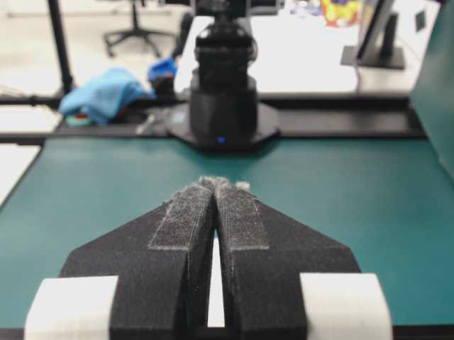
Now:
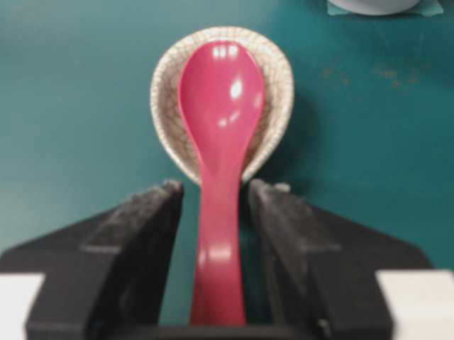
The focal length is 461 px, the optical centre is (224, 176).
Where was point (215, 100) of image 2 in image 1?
out of view
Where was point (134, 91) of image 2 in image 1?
out of view
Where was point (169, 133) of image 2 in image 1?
out of view
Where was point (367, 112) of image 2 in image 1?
out of view
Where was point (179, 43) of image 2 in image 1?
out of view
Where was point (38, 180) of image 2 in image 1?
out of view
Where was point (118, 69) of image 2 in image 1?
out of view
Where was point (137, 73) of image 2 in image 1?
out of view
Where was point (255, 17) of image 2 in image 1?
out of view
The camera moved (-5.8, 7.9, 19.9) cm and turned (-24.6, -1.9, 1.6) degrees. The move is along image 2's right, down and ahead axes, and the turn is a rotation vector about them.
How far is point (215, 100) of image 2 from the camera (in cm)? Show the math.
In image 1: out of view, so can't triangulate
Depth: about 20.4 cm
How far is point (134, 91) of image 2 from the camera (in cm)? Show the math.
In image 1: out of view, so can't triangulate
Depth: about 24.0 cm
